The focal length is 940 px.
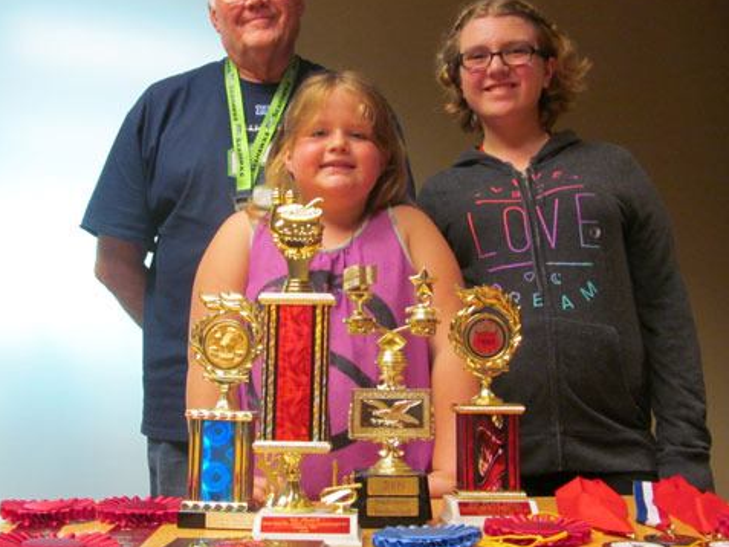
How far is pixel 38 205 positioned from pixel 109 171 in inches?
24.9

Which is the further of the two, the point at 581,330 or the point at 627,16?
the point at 627,16

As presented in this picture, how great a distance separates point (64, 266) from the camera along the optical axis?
8.32 feet

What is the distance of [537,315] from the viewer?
166 centimetres

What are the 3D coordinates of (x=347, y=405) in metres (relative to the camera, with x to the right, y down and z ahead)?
(-0.03, 0.20, 1.39)

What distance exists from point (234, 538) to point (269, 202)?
23.9 inches

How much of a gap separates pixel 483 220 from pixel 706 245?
7.69 feet

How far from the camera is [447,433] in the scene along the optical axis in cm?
144

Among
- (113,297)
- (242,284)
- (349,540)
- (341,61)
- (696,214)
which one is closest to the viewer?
(349,540)

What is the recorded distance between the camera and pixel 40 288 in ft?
8.23

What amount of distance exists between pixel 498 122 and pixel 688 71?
2.32m

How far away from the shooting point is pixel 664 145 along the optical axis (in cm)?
377

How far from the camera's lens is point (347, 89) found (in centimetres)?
153

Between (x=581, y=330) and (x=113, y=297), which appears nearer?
(x=581, y=330)

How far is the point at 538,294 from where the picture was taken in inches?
66.1

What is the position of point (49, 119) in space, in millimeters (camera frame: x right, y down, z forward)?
(-876, -427, 2593)

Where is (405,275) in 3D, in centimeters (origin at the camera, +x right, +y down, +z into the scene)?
(7, 0, 149)

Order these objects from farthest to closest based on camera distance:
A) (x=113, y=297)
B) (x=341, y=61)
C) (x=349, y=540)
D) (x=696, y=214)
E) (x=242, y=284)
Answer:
(x=696, y=214) > (x=341, y=61) > (x=113, y=297) > (x=242, y=284) > (x=349, y=540)

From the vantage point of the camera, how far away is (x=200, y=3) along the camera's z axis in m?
2.77

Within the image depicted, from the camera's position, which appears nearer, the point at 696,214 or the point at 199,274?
the point at 199,274

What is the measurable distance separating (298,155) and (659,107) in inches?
105

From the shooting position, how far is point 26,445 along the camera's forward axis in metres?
2.44

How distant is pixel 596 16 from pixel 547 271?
2321mm
